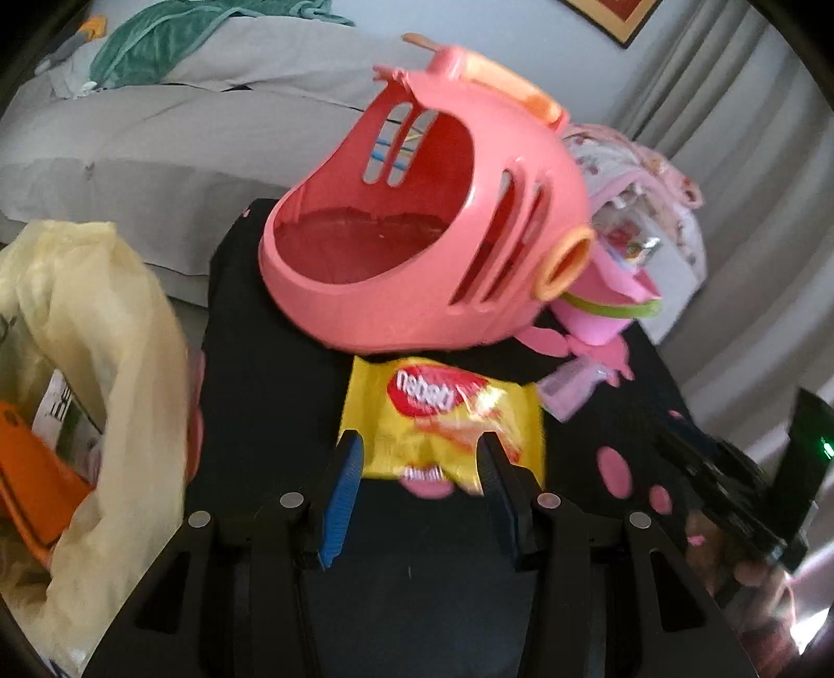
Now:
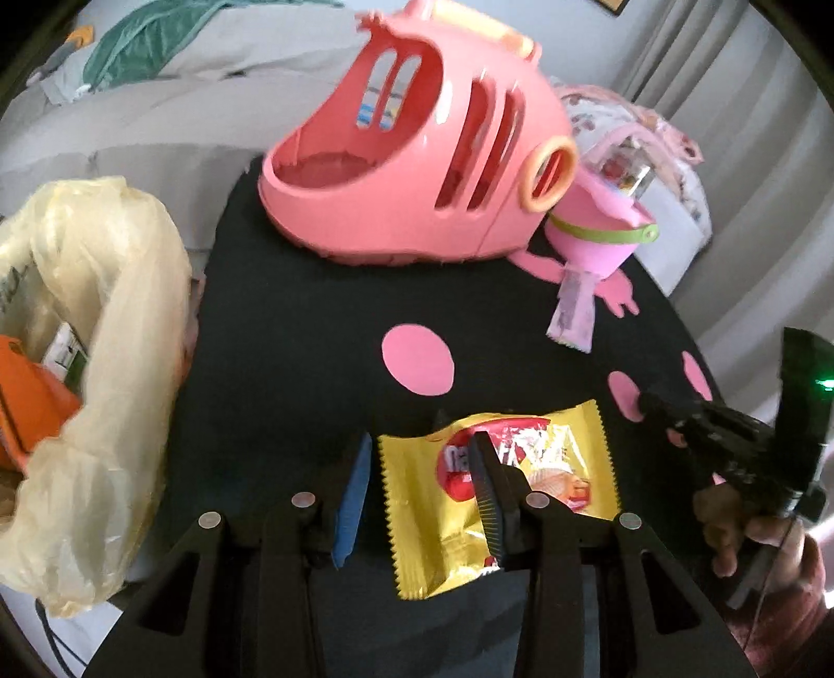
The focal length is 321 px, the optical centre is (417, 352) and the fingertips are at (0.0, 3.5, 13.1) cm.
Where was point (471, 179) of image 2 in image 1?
[490, 273]
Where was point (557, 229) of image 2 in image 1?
[562, 300]
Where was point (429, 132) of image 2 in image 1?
[455, 228]
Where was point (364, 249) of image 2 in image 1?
[370, 344]
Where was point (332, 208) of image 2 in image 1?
[342, 305]
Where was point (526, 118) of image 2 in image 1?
[552, 208]
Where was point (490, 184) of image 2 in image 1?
[507, 274]
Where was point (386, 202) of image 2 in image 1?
[399, 300]
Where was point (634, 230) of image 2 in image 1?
[637, 305]
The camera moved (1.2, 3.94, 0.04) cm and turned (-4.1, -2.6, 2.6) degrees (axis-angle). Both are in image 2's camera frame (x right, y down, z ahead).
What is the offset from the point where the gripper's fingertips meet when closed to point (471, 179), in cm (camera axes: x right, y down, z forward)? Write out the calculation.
Match in image 1: (490, 273)
Lens distortion: too large to triangulate
Depth by eye ≈ 14.6 cm
Right of the camera ≈ 2.8 cm
Down from the camera ≈ -8.9 cm
Offset = (right, down, depth) − fingertips = (2.8, -8.9, 14.6) − (0.0, 3.5, 13.1) = (2.8, -12.4, 1.5) cm
Between the fingers? no
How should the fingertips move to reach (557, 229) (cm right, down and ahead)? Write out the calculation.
Match in image 1: (562, 300)
Lens distortion: too large to triangulate
Depth by eye ≈ 27.1 cm
Right of the camera ≈ 13.4 cm
Down from the camera ≈ -11.9 cm
Offset = (right, down, depth) − fingertips = (13.4, -11.9, 27.1) − (0.0, 3.5, 13.1) = (13.4, -15.4, 14.0) cm
Between the fingers? no
